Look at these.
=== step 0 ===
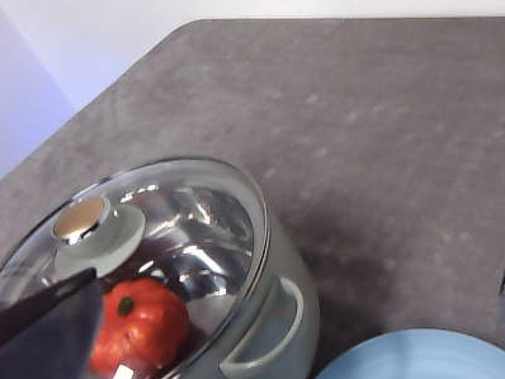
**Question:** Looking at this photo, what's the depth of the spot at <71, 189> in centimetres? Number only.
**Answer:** 79.9

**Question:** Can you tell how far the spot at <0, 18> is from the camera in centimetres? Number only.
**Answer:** 140.8

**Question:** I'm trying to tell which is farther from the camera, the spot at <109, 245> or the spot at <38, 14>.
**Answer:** spot at <38, 14>

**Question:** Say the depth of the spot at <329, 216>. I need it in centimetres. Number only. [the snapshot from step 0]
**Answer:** 57.3

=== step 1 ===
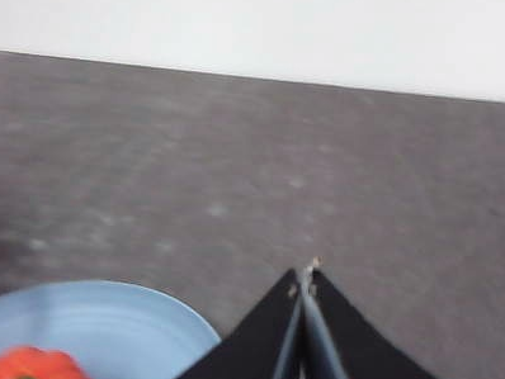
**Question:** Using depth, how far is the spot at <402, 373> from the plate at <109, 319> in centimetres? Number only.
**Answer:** 32.6

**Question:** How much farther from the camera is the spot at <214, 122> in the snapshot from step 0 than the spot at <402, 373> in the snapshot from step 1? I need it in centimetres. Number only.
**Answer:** 69.8

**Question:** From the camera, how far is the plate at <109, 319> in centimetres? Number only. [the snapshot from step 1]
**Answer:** 38.4

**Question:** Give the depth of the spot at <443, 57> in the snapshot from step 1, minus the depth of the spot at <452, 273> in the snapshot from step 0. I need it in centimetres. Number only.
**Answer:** 23.9

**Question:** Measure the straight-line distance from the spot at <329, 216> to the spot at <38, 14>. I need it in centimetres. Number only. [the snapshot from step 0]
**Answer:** 105.4

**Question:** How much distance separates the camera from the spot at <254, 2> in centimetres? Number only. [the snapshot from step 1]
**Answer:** 73.7

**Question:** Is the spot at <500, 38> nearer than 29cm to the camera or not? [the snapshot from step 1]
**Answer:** no

